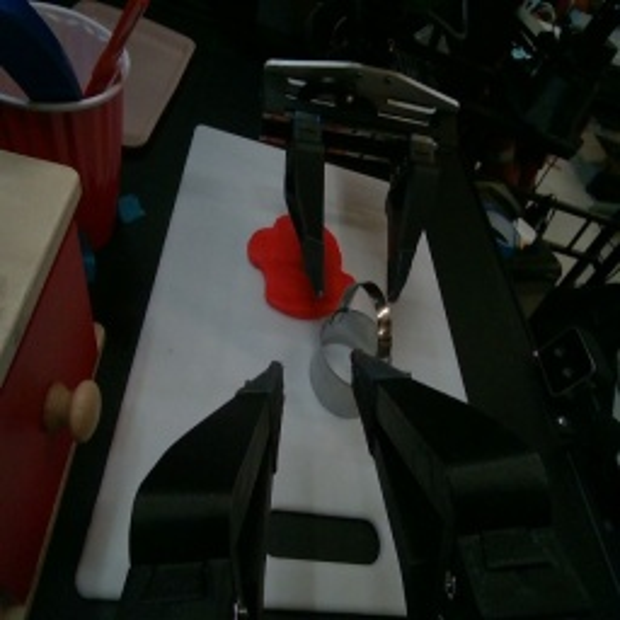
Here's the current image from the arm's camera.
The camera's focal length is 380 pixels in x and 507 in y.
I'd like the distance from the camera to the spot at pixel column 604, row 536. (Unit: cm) 29.8 cm
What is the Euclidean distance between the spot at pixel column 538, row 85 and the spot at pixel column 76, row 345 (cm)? 79.8 cm
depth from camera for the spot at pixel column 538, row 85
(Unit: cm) 68.7 cm
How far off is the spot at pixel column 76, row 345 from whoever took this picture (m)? 0.210 m
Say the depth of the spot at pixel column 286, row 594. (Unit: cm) 21.6 cm
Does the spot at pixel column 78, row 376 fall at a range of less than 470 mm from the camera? yep
